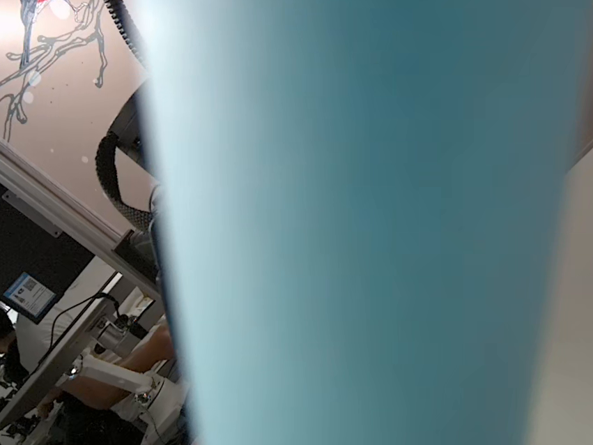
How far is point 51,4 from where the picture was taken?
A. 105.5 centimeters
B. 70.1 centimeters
B.
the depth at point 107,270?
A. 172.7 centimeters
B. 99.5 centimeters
B.
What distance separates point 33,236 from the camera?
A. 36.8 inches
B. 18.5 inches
A.
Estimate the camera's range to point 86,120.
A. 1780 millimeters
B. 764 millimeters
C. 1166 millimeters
B.
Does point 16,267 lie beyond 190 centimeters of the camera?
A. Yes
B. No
B.
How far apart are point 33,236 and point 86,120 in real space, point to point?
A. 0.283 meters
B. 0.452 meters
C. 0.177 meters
A.
